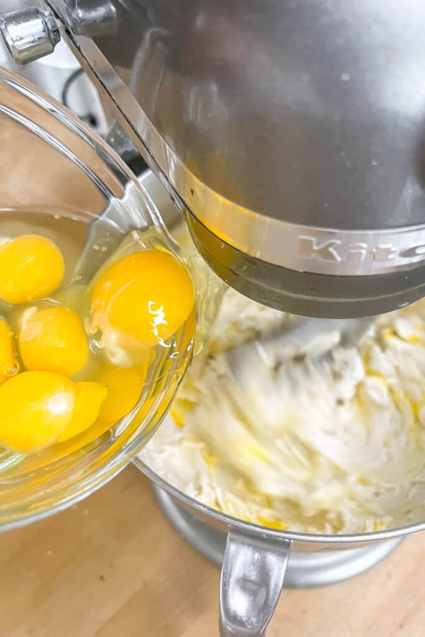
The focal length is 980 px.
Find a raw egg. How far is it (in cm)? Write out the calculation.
Pixel: (142, 298)
Opposite edges: (91, 323), (188, 275)
Apparent size = sqrt((188 - 91)^2 + (323 - 275)^2) = 108 px
Actual size ≈ 4.8 cm
Distance from the camera = focal length * actual size / apparent size = 980 * 4.8 / 108 = 43.6 cm
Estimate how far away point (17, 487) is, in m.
0.427
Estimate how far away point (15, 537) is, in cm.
54.3
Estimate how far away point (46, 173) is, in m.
0.487
